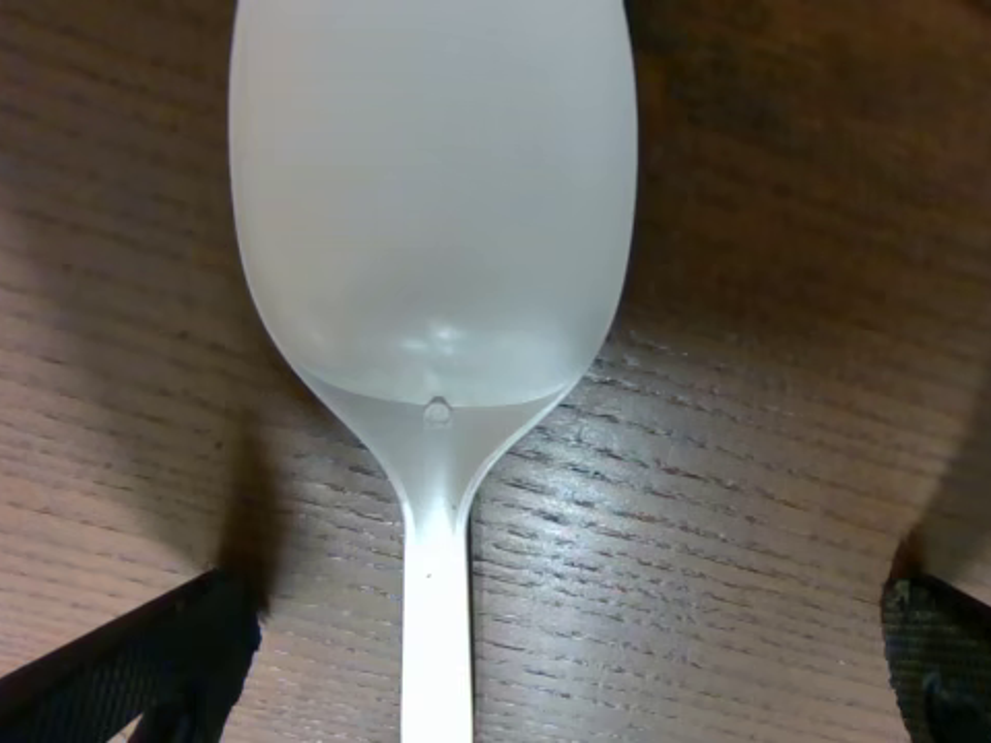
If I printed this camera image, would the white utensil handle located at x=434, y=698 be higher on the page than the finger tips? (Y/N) N.
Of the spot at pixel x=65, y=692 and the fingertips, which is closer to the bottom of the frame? The spot at pixel x=65, y=692.
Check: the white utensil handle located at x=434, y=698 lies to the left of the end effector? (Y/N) Y.
